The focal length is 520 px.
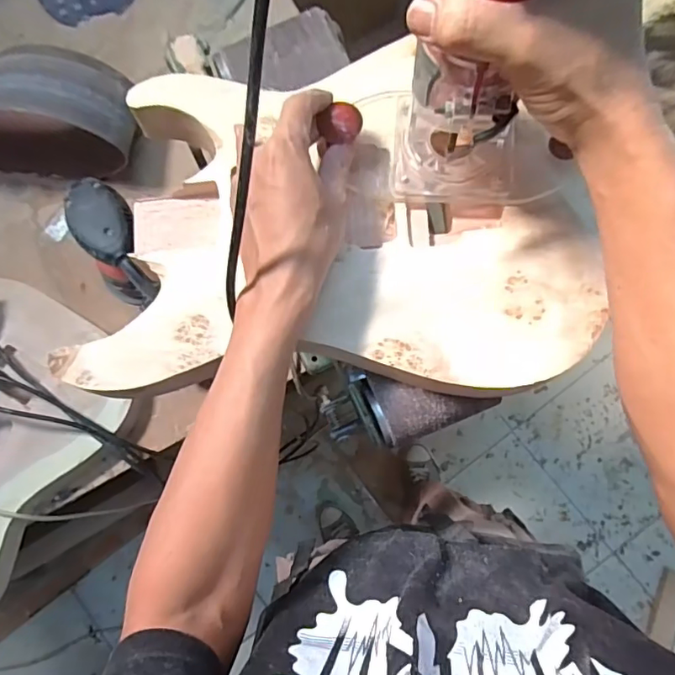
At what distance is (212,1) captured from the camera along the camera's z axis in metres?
0.876

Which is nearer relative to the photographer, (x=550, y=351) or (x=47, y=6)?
(x=550, y=351)

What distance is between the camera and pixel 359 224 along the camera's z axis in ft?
1.464

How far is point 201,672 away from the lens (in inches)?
10.23

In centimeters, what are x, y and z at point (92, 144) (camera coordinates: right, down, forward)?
(-32.5, -24.4, 73.3)

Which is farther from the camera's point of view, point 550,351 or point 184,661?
point 550,351

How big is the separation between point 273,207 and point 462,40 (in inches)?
5.48

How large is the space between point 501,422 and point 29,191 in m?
1.135

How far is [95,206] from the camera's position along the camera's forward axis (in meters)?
0.639

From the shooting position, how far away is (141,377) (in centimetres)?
40.1

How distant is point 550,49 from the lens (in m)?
0.283

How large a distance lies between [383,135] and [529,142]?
0.110 metres

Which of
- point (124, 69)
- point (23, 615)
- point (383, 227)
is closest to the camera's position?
point (383, 227)

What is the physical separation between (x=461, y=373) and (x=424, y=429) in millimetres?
70

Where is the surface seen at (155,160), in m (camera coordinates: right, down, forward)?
(-0.265, -0.246, 0.804)

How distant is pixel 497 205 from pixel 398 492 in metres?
1.038

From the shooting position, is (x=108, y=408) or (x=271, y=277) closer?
(x=271, y=277)

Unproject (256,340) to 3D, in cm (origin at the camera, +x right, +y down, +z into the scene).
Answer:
(-5.4, 0.6, 34.5)

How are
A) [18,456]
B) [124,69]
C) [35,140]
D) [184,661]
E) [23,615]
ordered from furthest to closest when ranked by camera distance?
[23,615]
[124,69]
[35,140]
[18,456]
[184,661]

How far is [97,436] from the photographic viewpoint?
2.138 ft

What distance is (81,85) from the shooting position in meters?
0.718

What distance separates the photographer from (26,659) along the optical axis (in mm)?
1249

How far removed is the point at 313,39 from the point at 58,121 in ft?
1.233
